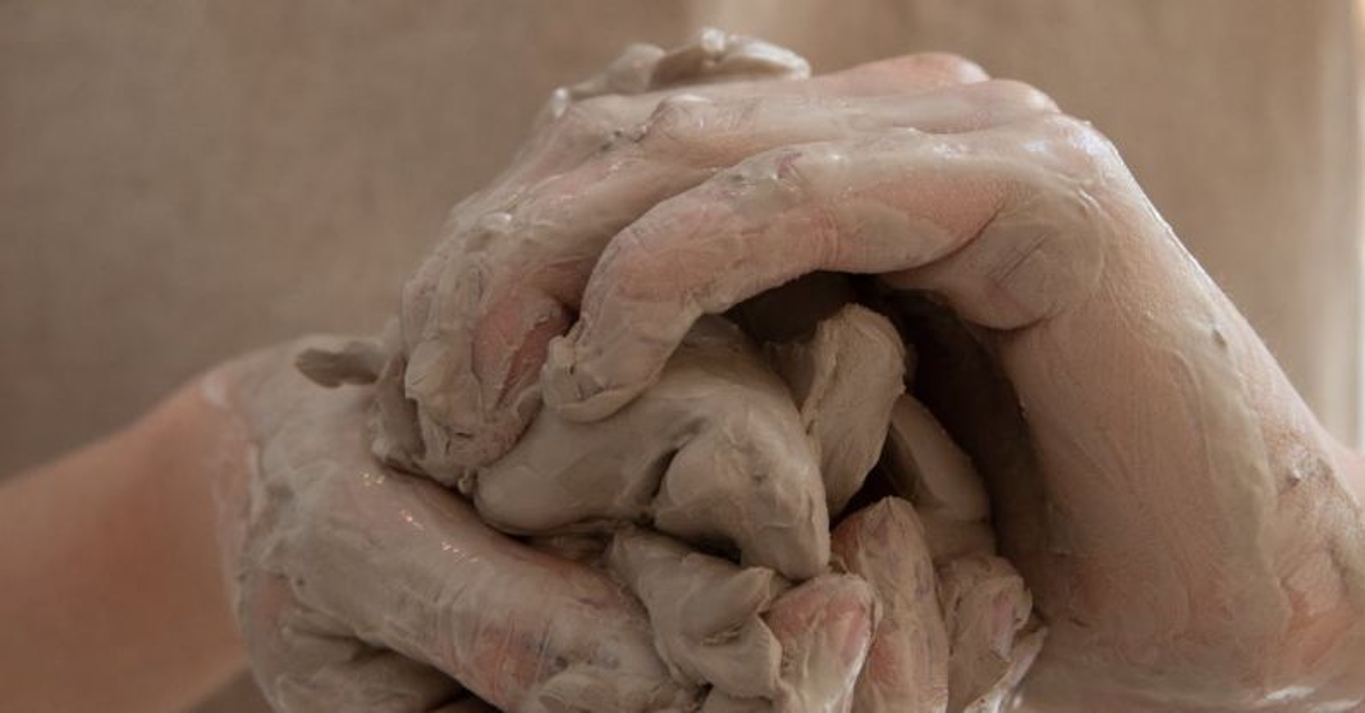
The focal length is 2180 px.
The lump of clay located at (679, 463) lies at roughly 13 inches from the camera.
